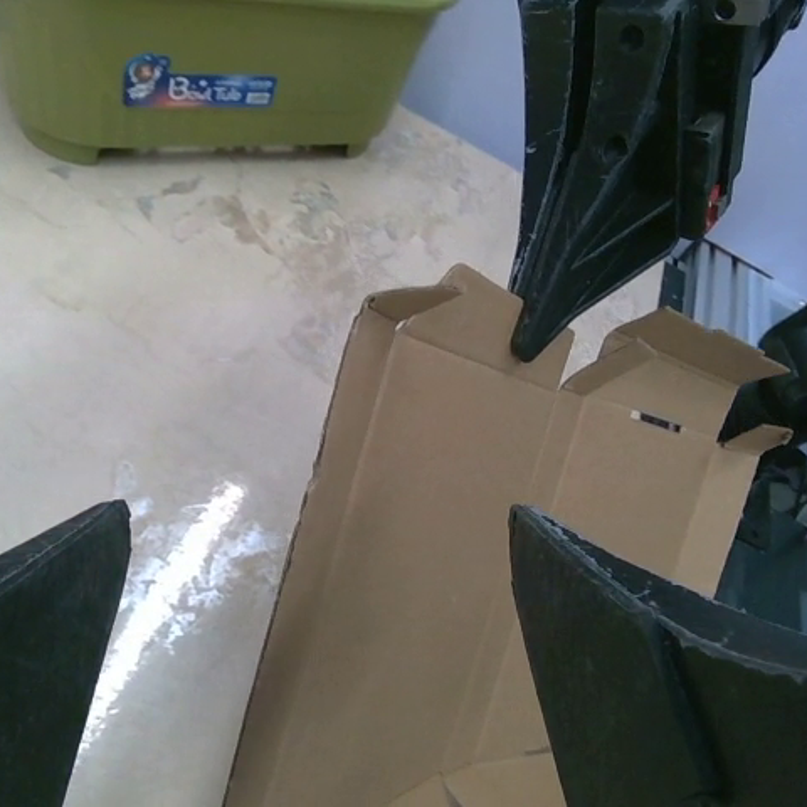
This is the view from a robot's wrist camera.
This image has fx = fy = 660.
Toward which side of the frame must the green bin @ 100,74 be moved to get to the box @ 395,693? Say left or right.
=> right
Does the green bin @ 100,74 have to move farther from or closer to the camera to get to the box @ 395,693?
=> closer
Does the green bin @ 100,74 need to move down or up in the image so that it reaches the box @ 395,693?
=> down
